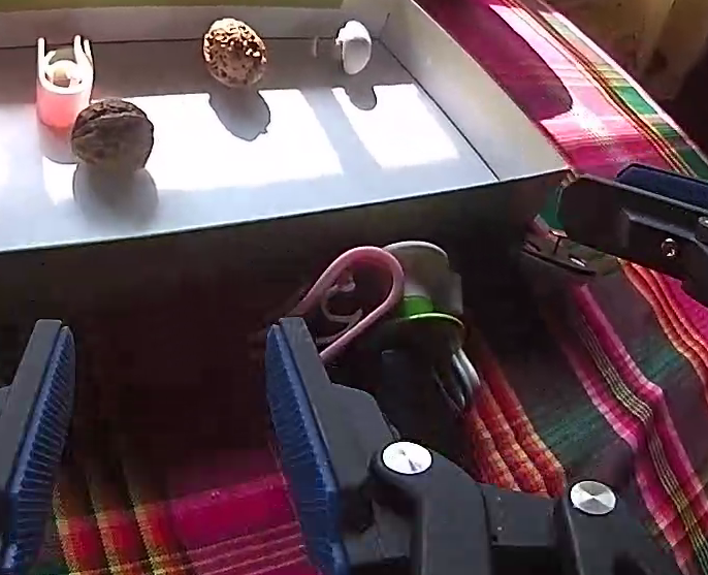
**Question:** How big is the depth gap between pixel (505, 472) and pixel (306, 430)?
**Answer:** by 4.5in

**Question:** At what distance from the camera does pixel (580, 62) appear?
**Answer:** The camera is 18.6in from pixel (580, 62).

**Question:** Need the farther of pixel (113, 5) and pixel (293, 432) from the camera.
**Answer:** Farther: pixel (113, 5)

